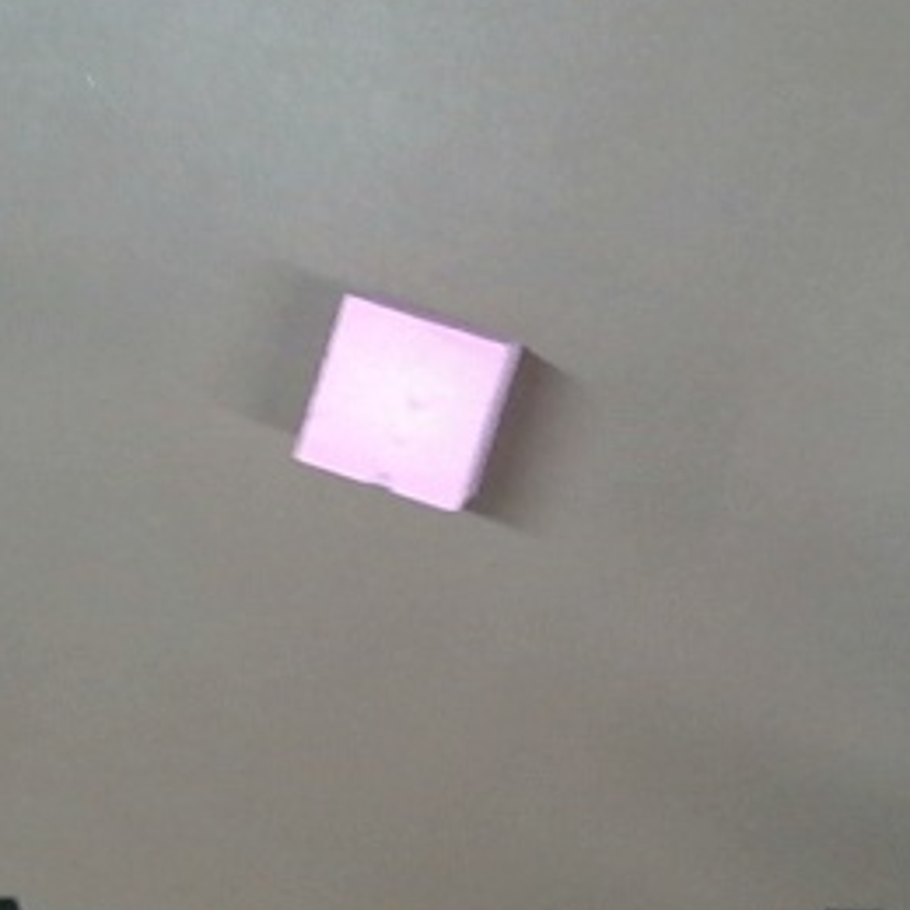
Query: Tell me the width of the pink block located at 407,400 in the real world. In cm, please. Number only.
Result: 6.3
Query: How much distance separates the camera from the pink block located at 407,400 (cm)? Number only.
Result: 47.7
